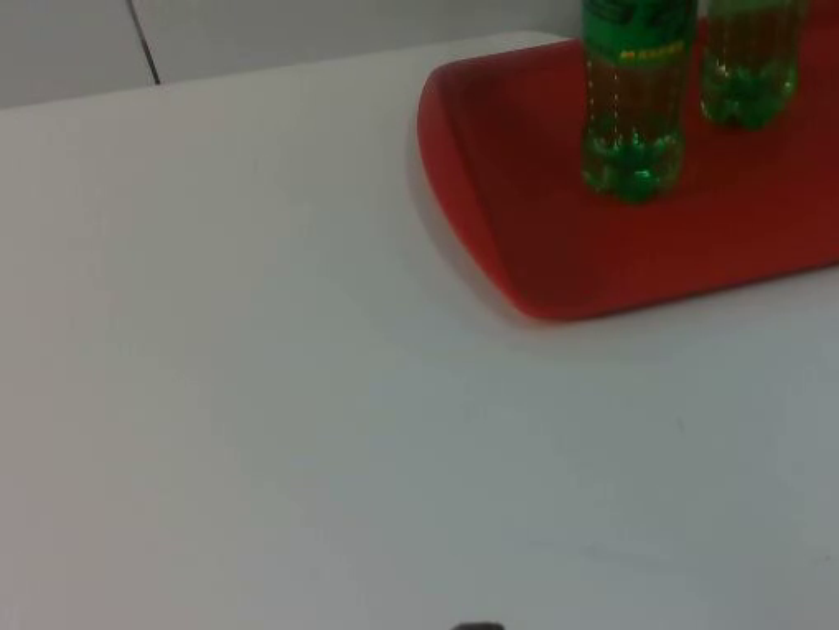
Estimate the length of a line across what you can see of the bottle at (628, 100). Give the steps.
Physical size ≈ 5.3 cm
Edges: (588, 100), (682, 101)
Size in the image = √((682 − 588)² + (101 − 100)²) = 94 px
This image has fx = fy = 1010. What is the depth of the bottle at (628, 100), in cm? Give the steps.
Depth = focal length × physical size / size in the image = 1010 × 5.3 / 94 = 56.9 cm
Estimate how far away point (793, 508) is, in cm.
47.5
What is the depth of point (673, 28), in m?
0.529
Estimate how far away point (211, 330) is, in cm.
55.8
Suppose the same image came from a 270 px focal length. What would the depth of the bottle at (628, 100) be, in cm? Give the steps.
Depth = focal length × physical size / size in the image = 270 × 5.3 / 94 = 15.2 cm
